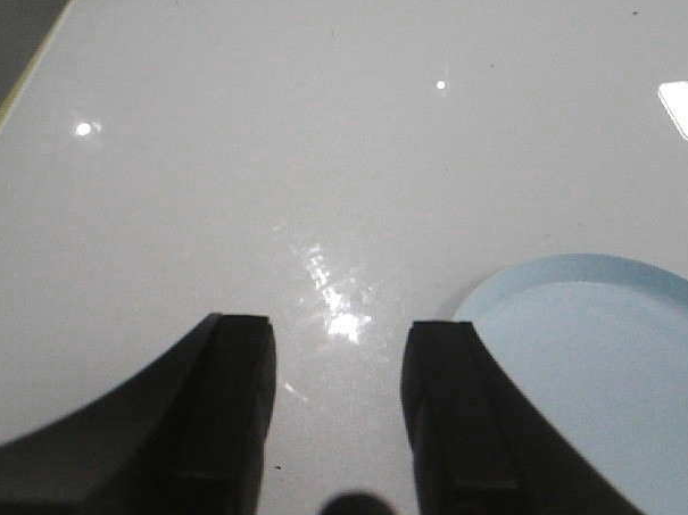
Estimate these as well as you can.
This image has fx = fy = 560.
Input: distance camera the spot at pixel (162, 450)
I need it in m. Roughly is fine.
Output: approximately 0.08 m
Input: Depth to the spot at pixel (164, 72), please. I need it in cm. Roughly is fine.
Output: approximately 56 cm
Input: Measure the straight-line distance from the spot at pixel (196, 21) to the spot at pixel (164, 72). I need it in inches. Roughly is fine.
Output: approximately 4 in
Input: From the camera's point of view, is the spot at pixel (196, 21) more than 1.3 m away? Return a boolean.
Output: false
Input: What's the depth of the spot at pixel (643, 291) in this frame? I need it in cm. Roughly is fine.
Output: approximately 36 cm
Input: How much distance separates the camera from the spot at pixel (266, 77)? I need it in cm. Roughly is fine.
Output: approximately 54 cm
